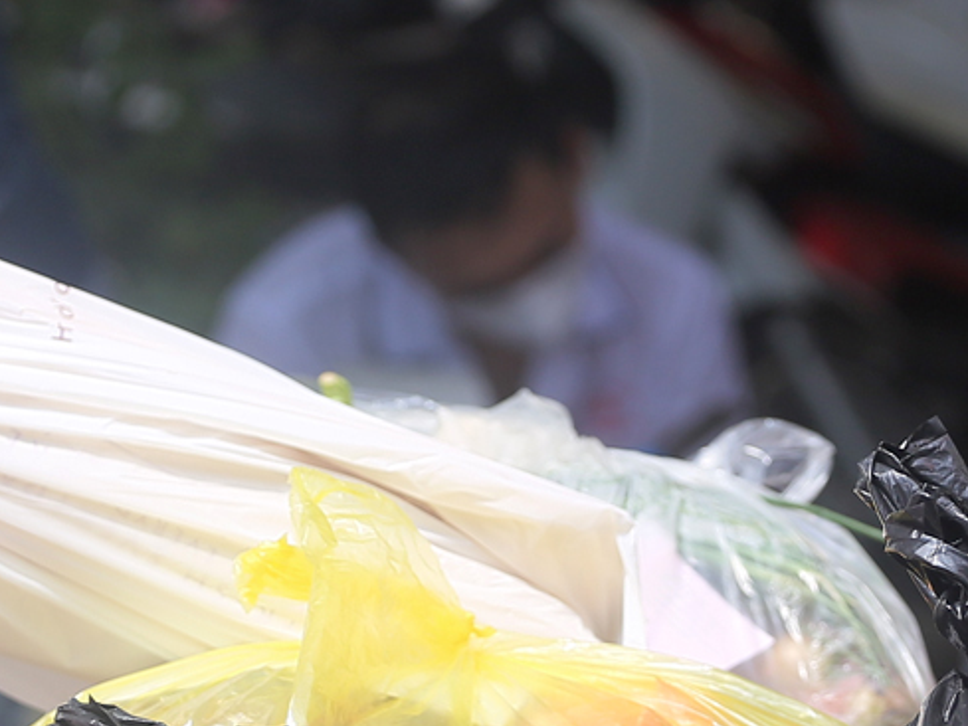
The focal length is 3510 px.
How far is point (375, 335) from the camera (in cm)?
325.5
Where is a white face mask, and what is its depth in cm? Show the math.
Pixel: (525, 307)
Opposite edges: (458, 331), (580, 283)
Apparent span = √((580 - 458)² + (331 - 283)²) = 131 px
Actual span ≈ 12.5 cm
Depth = focal length × actual span / apparent span = 3510 × 12.5 / 131 = 334.9 cm
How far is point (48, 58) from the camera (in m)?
3.36
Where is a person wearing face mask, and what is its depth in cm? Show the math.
Pixel: (489, 272)
Opposite edges: (319, 214), (737, 357)
Apparent span = √((737 - 319)² + (357 - 214)²) = 442 px
Actual span ≈ 41.8 cm
Depth = focal length × actual span / apparent span = 3510 × 41.8 / 442 = 331.9 cm
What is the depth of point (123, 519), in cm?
153.1
